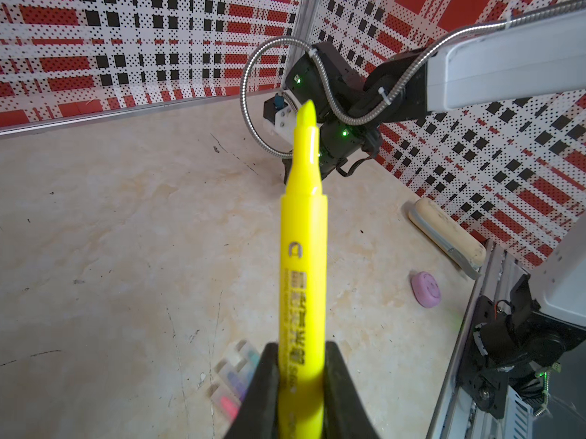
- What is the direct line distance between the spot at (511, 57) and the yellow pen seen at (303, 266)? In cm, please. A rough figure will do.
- approximately 28 cm
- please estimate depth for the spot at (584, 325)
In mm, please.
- approximately 288 mm
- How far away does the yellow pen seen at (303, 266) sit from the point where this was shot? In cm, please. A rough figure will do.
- approximately 7 cm
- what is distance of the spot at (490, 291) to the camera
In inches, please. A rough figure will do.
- approximately 20 in
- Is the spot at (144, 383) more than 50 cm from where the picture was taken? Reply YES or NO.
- NO
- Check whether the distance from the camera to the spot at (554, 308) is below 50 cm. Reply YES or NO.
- YES
